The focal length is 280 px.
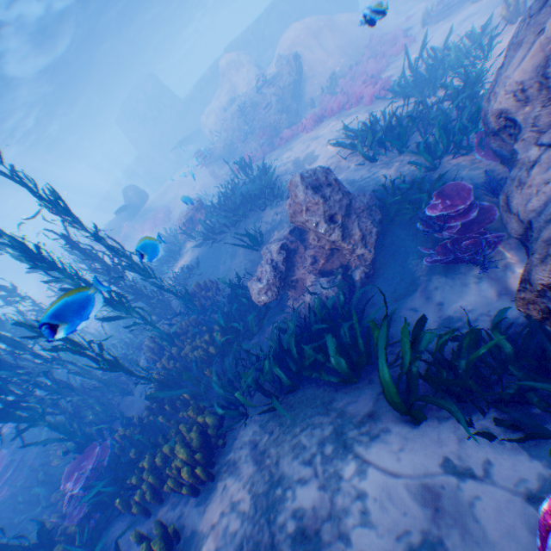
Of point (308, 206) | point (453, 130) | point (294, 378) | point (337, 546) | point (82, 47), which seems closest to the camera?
point (337, 546)

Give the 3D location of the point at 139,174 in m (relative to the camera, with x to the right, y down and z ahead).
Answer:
(-19.67, -14.68, 39.97)

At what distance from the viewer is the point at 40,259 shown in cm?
598

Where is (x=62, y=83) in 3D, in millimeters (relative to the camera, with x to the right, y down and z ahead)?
(-17656, -15873, 22828)

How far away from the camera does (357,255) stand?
6270 mm

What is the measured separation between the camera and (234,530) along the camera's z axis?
11.9 ft

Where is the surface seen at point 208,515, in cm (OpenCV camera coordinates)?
(-103, 371, 426)

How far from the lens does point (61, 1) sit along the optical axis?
15312 millimetres

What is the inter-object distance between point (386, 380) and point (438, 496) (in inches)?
44.4

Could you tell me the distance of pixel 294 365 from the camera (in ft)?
16.6

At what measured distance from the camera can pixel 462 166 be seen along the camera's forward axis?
6492 millimetres

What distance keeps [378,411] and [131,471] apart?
540cm

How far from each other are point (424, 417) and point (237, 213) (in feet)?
29.5

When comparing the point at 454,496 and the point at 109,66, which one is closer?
the point at 454,496

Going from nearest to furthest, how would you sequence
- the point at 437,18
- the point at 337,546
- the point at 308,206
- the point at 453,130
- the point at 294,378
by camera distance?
the point at 337,546
the point at 294,378
the point at 308,206
the point at 453,130
the point at 437,18

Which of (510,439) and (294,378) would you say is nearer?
(510,439)

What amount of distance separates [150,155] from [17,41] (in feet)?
70.3

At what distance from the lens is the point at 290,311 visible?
7543 millimetres

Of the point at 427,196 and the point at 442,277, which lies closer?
the point at 442,277

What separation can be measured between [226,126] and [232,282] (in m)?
15.5

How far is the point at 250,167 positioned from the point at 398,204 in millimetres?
7873

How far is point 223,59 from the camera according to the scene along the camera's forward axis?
905 inches

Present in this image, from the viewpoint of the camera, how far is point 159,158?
116 feet
